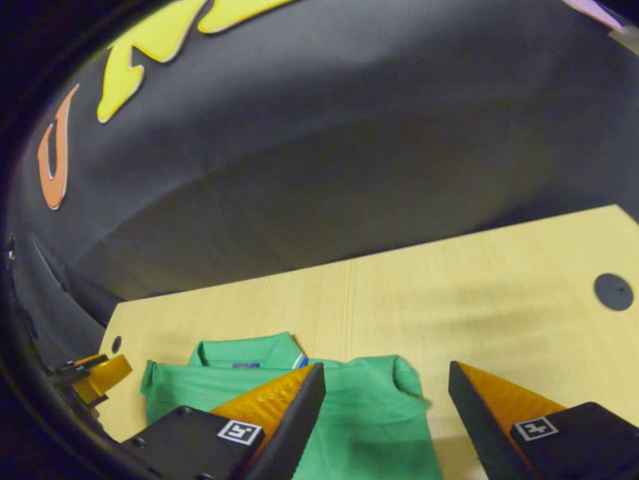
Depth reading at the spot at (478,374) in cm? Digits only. 9.7
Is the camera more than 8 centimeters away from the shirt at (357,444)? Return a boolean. true
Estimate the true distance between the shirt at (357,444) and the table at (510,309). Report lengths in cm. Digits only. 20.4
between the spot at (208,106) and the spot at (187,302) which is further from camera spot at (187,302)
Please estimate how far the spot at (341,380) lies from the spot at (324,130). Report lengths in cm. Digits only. 26.1
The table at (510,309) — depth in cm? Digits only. 19.0
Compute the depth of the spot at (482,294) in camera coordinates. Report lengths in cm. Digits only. 22.0
